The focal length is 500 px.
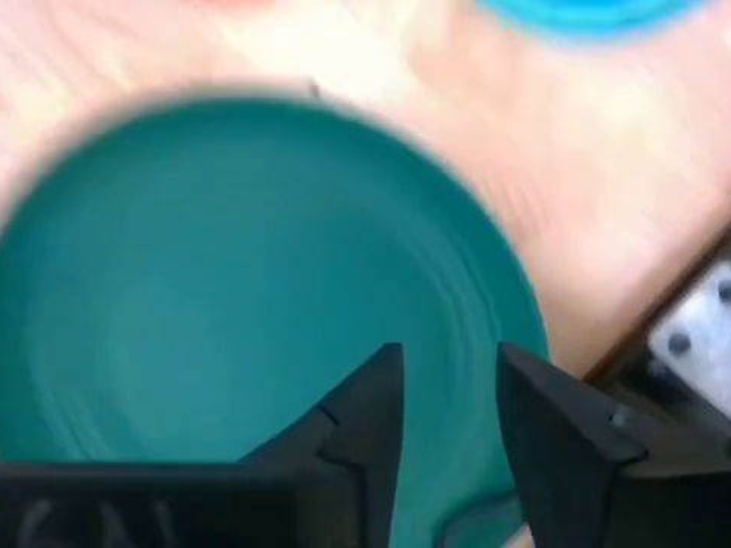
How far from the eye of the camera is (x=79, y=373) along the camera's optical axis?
0.821 ft

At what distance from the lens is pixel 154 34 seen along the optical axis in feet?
0.762

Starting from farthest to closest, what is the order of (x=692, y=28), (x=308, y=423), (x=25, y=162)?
(x=25, y=162) → (x=692, y=28) → (x=308, y=423)

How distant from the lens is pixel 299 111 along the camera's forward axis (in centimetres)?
22.4

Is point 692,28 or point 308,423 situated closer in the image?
point 308,423

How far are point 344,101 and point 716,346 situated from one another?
0.656 ft

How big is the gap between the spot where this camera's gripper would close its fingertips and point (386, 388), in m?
0.031

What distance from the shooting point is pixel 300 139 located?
0.743ft

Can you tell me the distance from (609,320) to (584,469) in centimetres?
18.9

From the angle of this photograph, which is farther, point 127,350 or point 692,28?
point 127,350

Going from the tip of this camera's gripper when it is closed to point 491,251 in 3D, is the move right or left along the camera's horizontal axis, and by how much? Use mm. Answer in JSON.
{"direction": "right", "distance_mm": 39}

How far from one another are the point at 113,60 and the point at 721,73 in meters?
0.275

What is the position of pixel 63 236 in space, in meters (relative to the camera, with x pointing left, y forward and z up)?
(0.138, 0.235, 0.017)

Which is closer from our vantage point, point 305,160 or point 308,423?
point 308,423

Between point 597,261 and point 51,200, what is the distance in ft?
0.828

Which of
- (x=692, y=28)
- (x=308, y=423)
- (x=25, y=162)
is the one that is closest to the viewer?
(x=308, y=423)

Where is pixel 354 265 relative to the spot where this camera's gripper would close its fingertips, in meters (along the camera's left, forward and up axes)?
(0.023, 0.125, 0.023)

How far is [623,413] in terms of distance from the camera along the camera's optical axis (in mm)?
69

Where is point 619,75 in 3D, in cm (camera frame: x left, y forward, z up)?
(-11.3, 21.0, 8.8)

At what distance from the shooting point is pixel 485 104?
0.720 ft

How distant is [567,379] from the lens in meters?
0.082

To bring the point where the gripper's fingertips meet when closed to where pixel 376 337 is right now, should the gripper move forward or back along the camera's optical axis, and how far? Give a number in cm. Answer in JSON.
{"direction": "forward", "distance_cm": 12.9}

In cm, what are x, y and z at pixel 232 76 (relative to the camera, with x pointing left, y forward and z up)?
(6.1, 23.1, 9.1)

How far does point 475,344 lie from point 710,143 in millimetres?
140

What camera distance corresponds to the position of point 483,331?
0.228 meters

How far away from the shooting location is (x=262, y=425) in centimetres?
25.3

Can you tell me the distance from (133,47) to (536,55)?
0.605 ft
